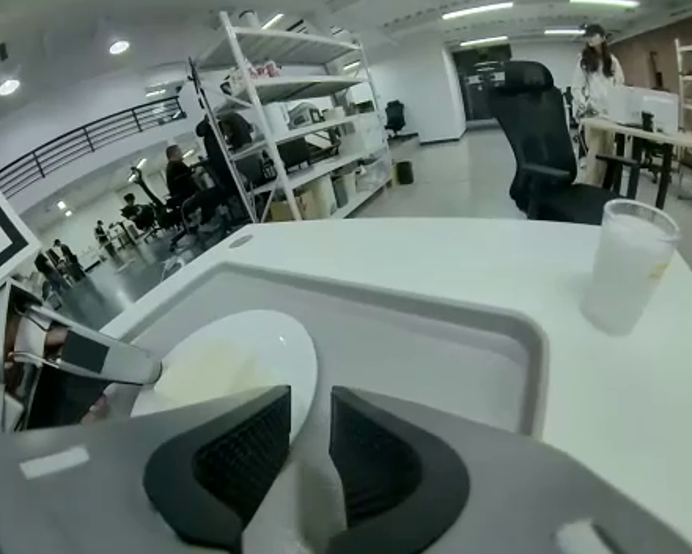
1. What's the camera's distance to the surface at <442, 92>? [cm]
It's about 377 cm away.
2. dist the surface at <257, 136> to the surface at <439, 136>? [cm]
Around 418 cm, point to point.
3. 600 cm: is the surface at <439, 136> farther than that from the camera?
No
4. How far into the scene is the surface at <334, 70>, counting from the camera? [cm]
Somewhere near 221 cm.
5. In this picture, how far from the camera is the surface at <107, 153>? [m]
Somewhere near 3.22 m.
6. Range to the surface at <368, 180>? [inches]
Close to 91 in.
